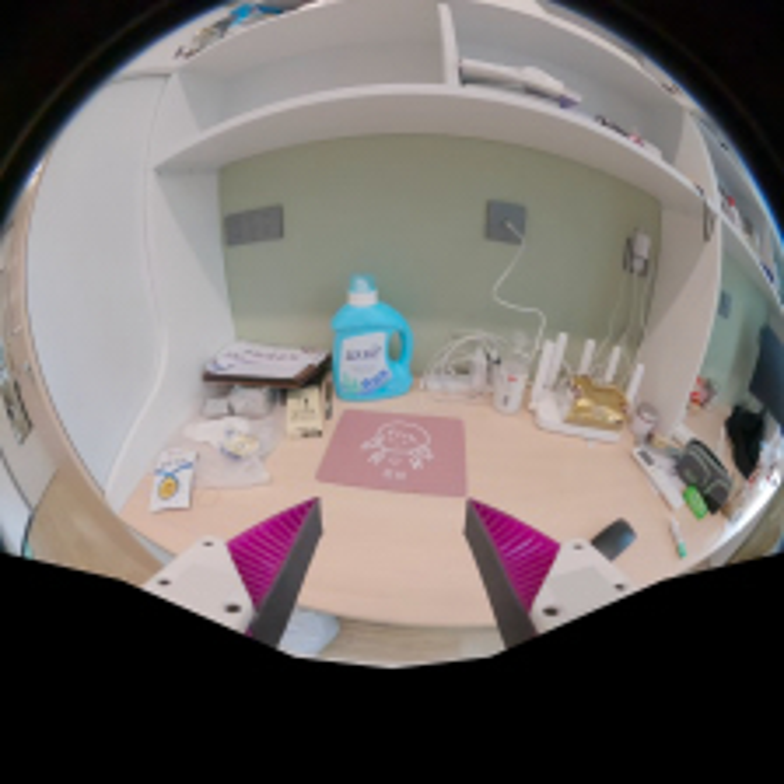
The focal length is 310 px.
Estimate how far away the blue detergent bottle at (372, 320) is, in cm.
68.3
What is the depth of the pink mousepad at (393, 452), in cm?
59.3
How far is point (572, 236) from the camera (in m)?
0.551
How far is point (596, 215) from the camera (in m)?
0.505
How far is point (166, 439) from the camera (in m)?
0.542
